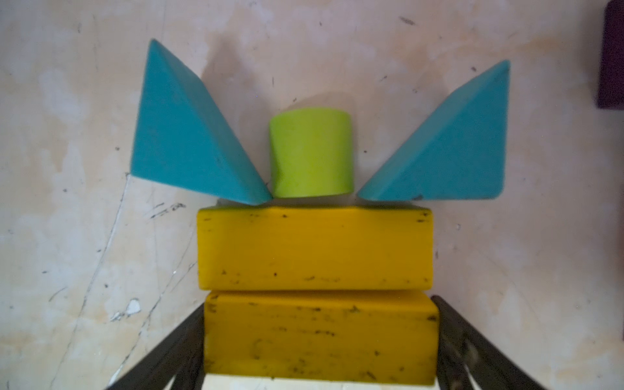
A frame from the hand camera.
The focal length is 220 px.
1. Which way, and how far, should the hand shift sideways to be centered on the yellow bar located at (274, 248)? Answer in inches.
left: 0.6 inches
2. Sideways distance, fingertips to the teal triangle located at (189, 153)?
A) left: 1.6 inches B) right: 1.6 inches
A)
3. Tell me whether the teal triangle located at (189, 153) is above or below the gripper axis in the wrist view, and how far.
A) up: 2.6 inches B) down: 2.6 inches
A)
